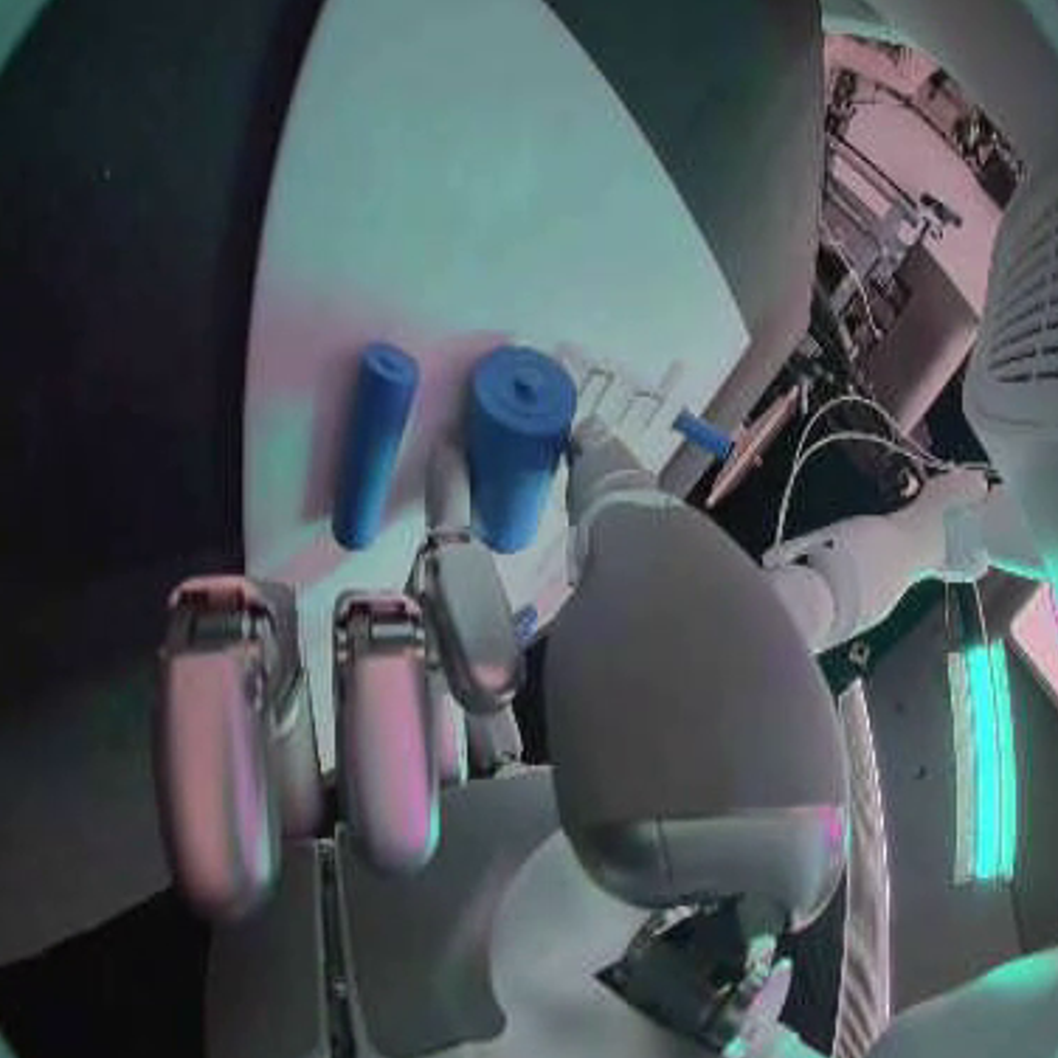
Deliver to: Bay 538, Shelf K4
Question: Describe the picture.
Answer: A grey robotic hand reaches toward two blue cylinders on a pale surface, with cables and equipment off to the right.

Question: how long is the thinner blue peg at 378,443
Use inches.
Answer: 1.9

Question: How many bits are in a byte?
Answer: Eight

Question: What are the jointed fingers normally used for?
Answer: They are normally used for gripping and holding objects.

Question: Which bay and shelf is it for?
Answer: Bay 538, Shelf K4

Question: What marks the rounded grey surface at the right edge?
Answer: It has a row of parallel dark slots.

